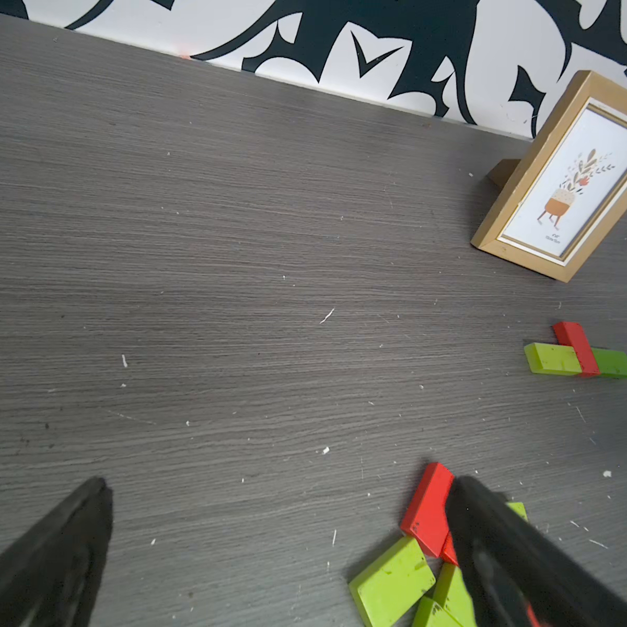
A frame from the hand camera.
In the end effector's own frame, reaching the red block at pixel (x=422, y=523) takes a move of twelve centimetres to the right, eighteen centimetres down and eleven centimetres forward.
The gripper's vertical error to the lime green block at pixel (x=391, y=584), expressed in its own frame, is nineteen centimetres down.
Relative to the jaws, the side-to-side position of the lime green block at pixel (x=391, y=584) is eight centimetres to the right.
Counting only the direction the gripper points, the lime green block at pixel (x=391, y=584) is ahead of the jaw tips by seven centimetres.
